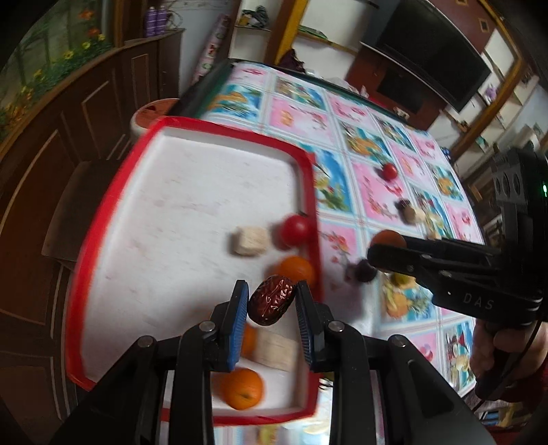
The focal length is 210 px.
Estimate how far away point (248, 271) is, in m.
0.19
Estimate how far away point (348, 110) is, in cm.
45.6
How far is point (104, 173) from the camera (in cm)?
53.1
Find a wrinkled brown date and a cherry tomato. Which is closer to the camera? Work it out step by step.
Wrinkled brown date: at (272, 304), depth ≈ 11.0 cm
Cherry tomato: at (295, 230), depth ≈ 19.9 cm
Depths: 11.0 < 19.9
Closer to the camera: wrinkled brown date
